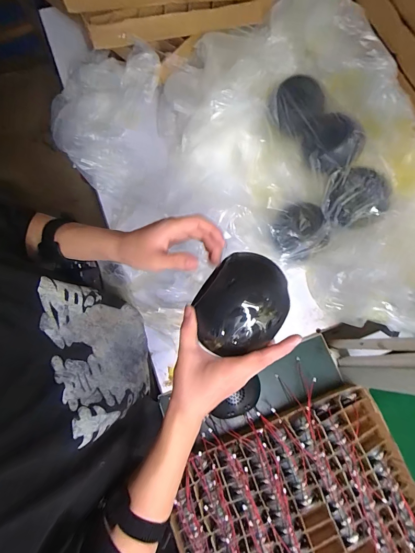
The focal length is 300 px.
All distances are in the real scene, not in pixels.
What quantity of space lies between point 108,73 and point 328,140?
0.543 m

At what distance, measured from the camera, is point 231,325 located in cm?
32.3

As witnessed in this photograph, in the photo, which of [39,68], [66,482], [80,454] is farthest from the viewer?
[39,68]

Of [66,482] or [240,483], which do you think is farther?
[240,483]

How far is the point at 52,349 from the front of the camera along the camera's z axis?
0.316m

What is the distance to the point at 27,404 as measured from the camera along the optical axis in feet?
0.822

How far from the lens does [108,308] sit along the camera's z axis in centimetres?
44.5

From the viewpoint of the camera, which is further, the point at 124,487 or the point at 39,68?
the point at 39,68

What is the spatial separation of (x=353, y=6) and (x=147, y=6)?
421 millimetres

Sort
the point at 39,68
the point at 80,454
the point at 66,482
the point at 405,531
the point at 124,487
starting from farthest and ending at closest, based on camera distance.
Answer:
the point at 39,68
the point at 405,531
the point at 124,487
the point at 80,454
the point at 66,482

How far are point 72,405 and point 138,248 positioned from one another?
176 millimetres

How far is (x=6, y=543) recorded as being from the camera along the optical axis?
0.655 feet

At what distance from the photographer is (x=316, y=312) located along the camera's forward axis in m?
0.715

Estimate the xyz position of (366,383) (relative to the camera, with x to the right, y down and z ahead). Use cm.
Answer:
(30.4, 20.5, 58.2)

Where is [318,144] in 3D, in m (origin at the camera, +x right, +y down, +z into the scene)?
(0.241, -0.286, 0.661)

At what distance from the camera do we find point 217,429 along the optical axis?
0.623 m

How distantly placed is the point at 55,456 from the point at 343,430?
558mm

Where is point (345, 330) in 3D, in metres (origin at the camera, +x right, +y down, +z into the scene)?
(0.312, 0.122, 0.690)

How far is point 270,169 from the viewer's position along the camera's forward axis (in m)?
0.709

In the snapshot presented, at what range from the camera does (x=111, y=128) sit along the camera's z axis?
72.9cm

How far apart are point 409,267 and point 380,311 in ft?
0.376

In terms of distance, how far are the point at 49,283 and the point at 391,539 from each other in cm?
73.7

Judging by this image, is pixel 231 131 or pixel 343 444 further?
pixel 231 131
